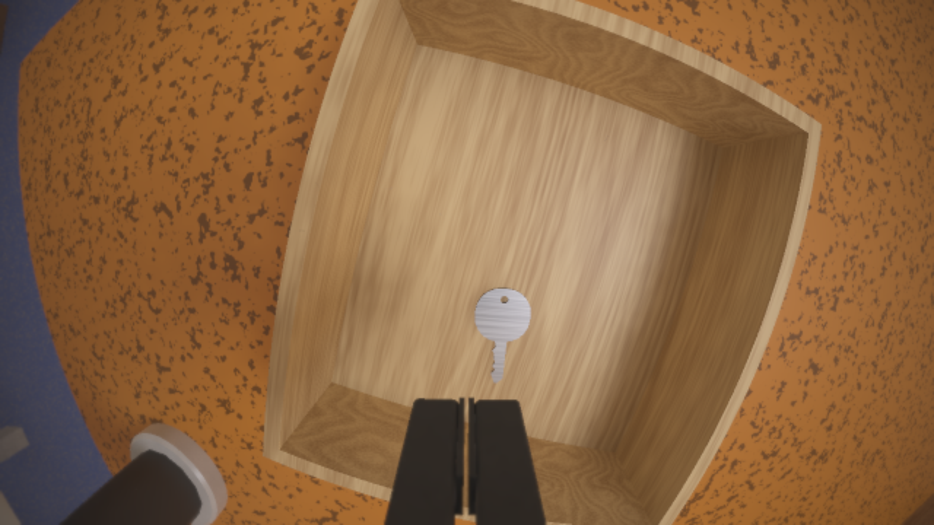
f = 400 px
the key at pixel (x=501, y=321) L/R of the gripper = Right.
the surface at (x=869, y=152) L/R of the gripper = Right.
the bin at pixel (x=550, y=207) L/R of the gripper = Right.
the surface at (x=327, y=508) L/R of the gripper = Left.
